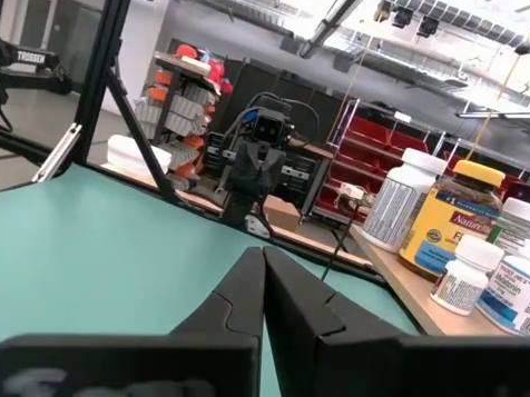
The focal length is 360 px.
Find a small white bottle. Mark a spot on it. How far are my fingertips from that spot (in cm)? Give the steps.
Where the fingertips would meet: pixel (260, 259), depth ~ 10.9 cm
Small white bottle: pixel (460, 286), depth ~ 32.1 cm
Forward = object depth - fingertip depth = 32.1 - 10.9 = 21.2 cm
Right of the fingertips ~ 20.2 cm
Down from the fingertips ~ 6.1 cm
Straight-line distance = sqrt(forward**2 + right**2 + down**2) = sqrt(21.2**2 + 20.2**2 + 6.1**2) = 29.9 cm
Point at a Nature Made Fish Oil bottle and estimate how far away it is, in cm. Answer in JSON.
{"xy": [462, 206], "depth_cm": 37.8}
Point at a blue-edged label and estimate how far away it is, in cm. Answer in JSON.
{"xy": [432, 257], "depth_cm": 39.3}
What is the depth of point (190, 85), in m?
2.895
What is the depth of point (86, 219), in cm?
57.1
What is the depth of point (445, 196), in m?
0.388
